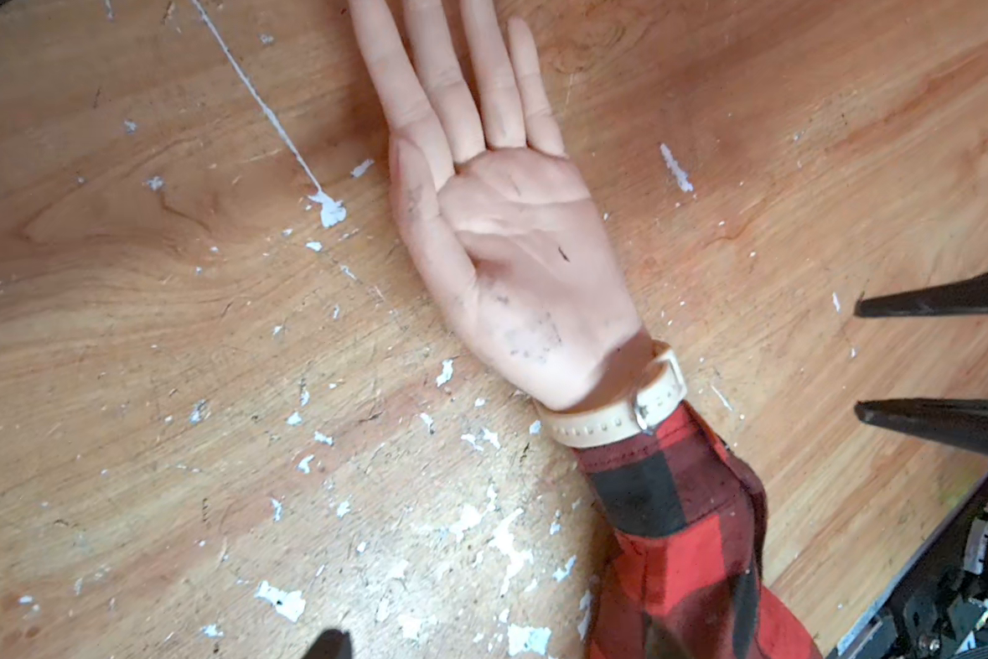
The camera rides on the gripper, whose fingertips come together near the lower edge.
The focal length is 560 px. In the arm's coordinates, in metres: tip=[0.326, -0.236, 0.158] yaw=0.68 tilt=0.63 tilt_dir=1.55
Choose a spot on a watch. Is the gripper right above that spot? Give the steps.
Watch: pixel (587, 428)
Spot straight below the gripper: (343, 474)
Error right in the image: about 0.089 m
Error up in the image: about 0.017 m
Image right, in the arm's axes = (cos(yaw), sin(yaw)) = (cos(0.68), sin(0.68)) = (0.778, 0.629)
Image up, in the arm's axes = (-sin(yaw), cos(yaw)) = (-0.629, 0.778)
Move = error right * image right + error up * image up = 0.089 * (0.778, 0.629) + 0.017 * (-0.629, 0.778) = (0.059, 0.069) m
Goal = tip + move = (0.326, -0.236) + (0.059, 0.069) = (0.385, -0.167) m
Length of the move = sqrt(0.059^2 + 0.069^2) = 0.091 m
Lined up (within 0.02 m)? 0.091 >= 0.02, so no
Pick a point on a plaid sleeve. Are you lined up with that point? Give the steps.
Plaid sleeve: pixel (682, 495)
Spot straight below the gripper: (343, 474)
Error right in the image: about 0.125 m
Error up in the image: about -0.009 m
Image right, in the arm's axes = (cos(yaw), sin(yaw)) = (cos(0.68), sin(0.68)) = (0.778, 0.629)
Image up, in the arm's axes = (-sin(yaw), cos(yaw)) = (-0.629, 0.778)
Move = error right * image right + error up * image up = 0.125 * (0.778, 0.629) + (-0.009) * (-0.629, 0.778) = (0.103, 0.072) m
Goal = tip + move = (0.326, -0.236) + (0.103, 0.072) = (0.429, -0.164) m
Length of the move = sqrt(0.103^2 + 0.072^2) = 0.126 m
Lined up (within 0.02 m)? 0.126 >= 0.02, so no
